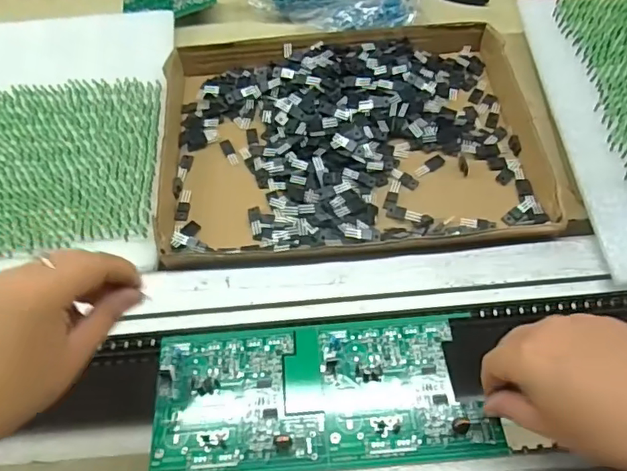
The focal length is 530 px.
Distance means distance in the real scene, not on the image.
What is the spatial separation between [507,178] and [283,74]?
0.223 m

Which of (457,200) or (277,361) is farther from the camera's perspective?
(457,200)

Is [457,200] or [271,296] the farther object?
[457,200]

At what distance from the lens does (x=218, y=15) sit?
1.924 feet

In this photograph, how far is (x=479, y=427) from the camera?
341 mm

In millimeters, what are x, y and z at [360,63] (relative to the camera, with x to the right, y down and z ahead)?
(43, -159, 490)

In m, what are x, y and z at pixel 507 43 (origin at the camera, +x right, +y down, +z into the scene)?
(0.182, -0.181, 0.499)

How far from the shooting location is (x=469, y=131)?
18.69 inches

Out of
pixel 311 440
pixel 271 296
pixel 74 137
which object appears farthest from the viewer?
pixel 74 137

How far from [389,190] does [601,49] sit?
23.0cm

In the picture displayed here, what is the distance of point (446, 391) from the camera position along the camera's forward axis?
1.162 feet

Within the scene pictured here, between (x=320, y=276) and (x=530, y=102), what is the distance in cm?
24.3

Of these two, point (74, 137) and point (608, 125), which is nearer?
point (608, 125)

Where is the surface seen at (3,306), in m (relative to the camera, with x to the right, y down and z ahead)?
(-0.150, 0.034, 0.256)

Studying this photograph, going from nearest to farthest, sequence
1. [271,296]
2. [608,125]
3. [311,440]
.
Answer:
[311,440] → [271,296] → [608,125]

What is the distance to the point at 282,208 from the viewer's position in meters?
0.440

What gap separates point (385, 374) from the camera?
0.363 m

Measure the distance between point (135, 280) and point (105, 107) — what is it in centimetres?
26.2

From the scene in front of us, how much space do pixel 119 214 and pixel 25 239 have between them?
0.075 metres

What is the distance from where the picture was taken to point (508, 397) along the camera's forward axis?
0.319 meters

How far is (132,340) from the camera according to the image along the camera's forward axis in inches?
15.17

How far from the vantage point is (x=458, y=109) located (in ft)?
1.622

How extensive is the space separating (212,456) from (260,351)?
73mm
